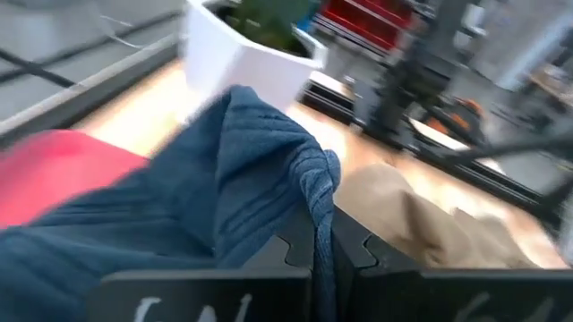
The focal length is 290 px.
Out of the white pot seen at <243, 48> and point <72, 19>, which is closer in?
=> the white pot seen at <243, 48>
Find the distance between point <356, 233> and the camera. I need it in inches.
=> around 3in
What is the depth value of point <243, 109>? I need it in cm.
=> around 14cm
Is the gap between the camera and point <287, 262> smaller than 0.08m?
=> yep
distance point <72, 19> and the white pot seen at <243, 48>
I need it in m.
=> around 2.50m
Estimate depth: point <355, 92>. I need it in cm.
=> around 59cm
